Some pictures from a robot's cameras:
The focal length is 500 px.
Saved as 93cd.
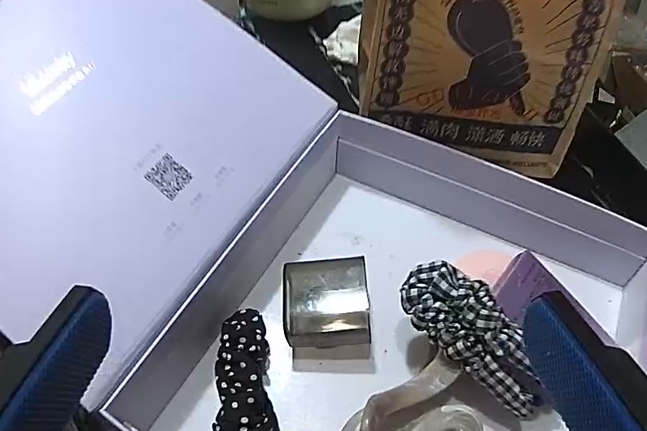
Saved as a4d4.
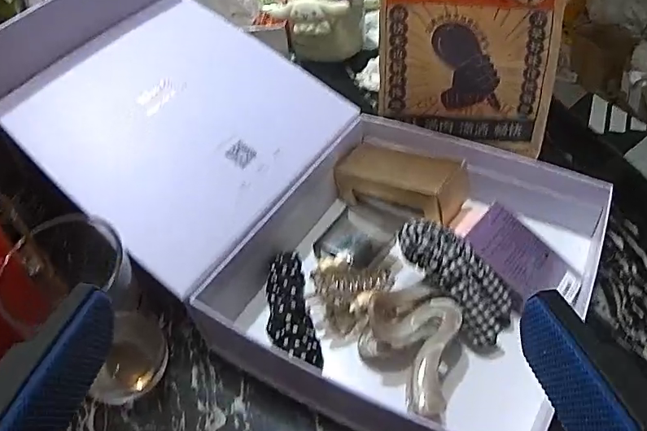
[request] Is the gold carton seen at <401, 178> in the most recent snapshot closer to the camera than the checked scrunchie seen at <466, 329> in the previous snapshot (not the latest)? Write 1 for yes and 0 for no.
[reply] 0
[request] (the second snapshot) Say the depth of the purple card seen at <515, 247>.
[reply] 0.320 meters
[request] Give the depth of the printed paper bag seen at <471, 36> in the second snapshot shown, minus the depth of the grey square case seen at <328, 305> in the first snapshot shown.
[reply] 0.142 meters
